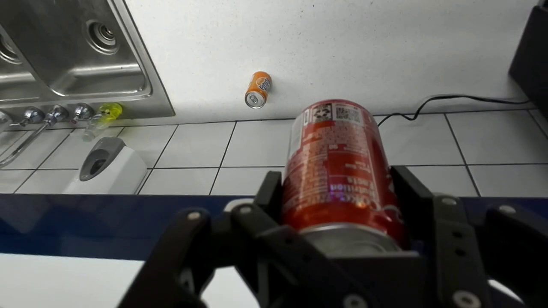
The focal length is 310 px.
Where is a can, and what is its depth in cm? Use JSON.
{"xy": [339, 200], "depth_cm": 12.0}
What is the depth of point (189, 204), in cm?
30.8
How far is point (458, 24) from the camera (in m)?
0.703
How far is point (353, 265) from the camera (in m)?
0.093
